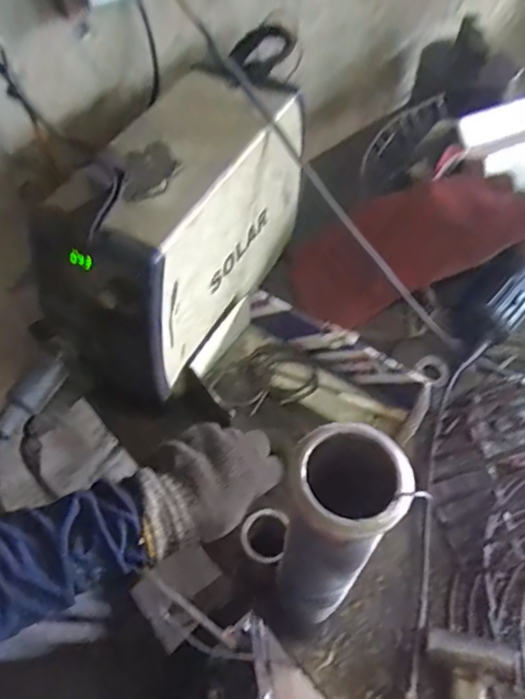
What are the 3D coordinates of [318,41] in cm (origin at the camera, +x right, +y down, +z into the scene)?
(8.2, -44.8, 76.0)

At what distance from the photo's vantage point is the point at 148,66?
0.639 meters

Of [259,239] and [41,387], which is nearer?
[41,387]

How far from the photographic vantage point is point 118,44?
58.1 centimetres

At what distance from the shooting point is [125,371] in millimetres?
542

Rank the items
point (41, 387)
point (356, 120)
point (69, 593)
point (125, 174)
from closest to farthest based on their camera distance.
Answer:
point (69, 593) < point (125, 174) < point (41, 387) < point (356, 120)

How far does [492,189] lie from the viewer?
0.689 metres

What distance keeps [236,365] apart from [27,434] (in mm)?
239

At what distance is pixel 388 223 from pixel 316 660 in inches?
18.24

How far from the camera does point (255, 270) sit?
646 mm

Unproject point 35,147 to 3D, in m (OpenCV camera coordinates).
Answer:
(-0.244, -0.217, 0.562)

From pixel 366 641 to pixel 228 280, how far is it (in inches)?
14.80

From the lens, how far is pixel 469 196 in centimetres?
67.0

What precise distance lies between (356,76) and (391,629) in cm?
81.8

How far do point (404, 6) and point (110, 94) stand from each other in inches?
21.68

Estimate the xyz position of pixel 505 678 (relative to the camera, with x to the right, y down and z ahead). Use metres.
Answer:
(0.195, 0.265, 0.421)

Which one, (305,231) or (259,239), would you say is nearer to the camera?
(259,239)

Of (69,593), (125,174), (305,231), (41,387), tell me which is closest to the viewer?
(69,593)

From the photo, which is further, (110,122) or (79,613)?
(79,613)

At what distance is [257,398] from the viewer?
0.581 m

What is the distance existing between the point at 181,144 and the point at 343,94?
1.624ft

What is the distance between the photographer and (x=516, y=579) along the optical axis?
0.485m

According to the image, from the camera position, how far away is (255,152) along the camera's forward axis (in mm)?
517
